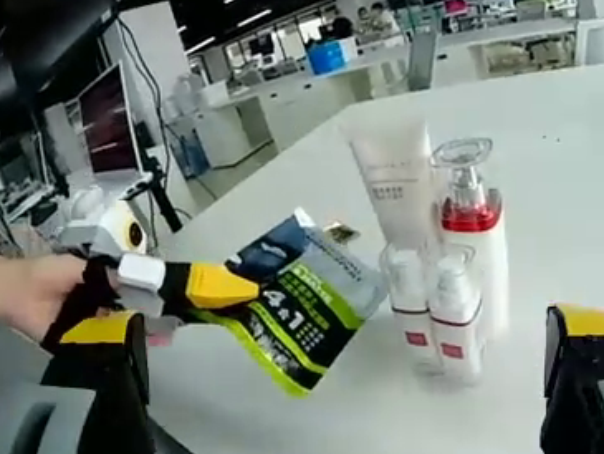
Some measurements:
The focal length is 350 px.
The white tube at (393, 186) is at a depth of 0.229 m.
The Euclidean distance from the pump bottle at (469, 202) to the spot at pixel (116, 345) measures 0.195 m.
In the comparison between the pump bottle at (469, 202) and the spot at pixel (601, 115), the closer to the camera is the pump bottle at (469, 202).
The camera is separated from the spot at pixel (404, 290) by 0.206 m.
